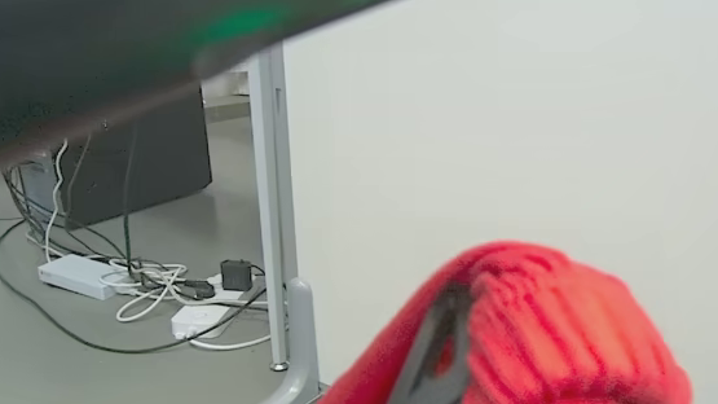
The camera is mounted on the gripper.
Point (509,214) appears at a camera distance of 27.6 in.
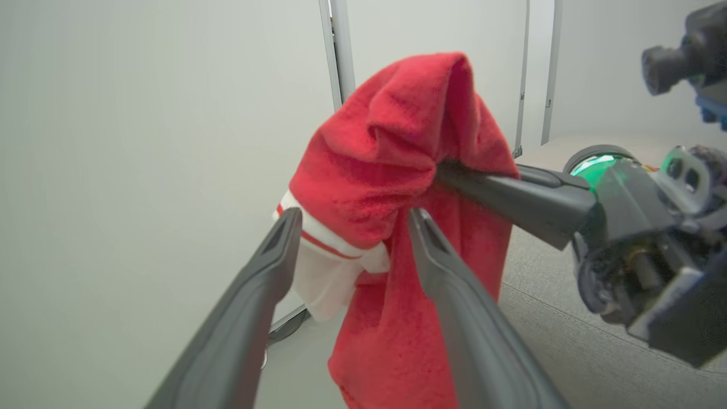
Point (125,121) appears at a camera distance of 17.9 in.
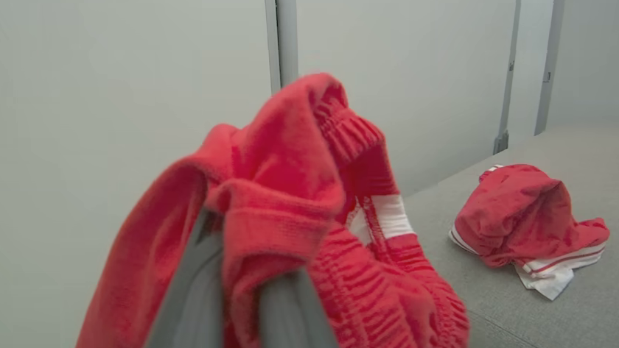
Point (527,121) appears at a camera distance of 57.0 in.
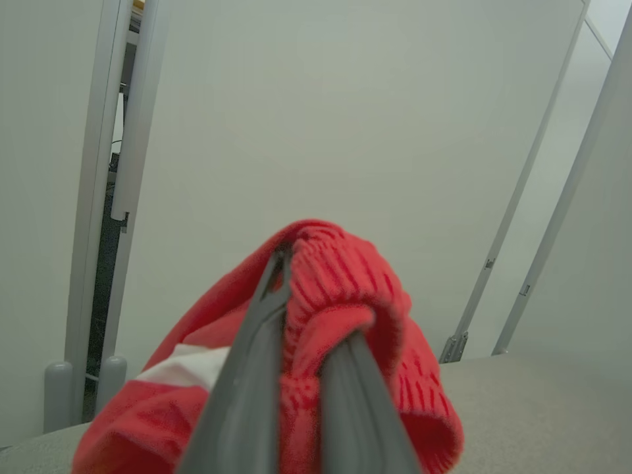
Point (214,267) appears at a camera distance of 23.0 in.
